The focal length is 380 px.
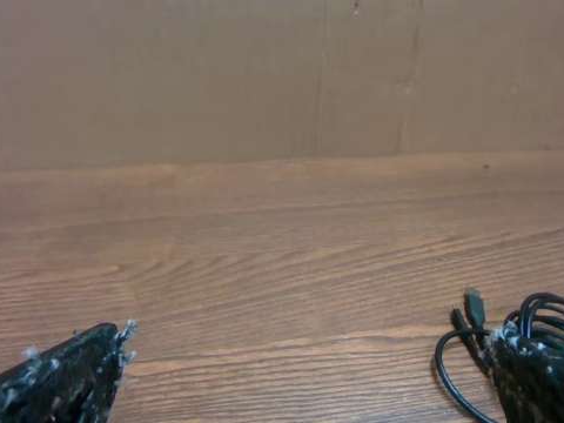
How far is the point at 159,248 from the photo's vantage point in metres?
0.42

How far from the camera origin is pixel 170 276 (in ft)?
1.23

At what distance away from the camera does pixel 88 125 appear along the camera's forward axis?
1.857 ft

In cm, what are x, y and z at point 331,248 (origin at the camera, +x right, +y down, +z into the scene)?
(5.5, 4.0, 41.2)

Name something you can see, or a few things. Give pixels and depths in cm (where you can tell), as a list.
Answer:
- cables (558, 323)
- plain brown wall (172, 71): 54.2 cm

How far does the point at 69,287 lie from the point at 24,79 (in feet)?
1.08

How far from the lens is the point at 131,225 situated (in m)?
0.46

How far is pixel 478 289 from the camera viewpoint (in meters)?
0.35

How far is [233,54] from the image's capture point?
0.54 metres

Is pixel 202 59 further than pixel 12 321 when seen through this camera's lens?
Yes

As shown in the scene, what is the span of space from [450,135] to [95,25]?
56.0 cm

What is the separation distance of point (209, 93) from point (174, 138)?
0.286 feet

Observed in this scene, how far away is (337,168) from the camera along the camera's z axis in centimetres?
59.0

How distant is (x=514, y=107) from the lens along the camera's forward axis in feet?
2.08

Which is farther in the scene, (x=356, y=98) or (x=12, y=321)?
(x=356, y=98)

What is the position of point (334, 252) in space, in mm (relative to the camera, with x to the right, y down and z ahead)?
(57, 43, 406)

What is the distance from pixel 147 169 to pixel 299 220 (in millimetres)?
264

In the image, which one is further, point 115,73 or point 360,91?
point 360,91
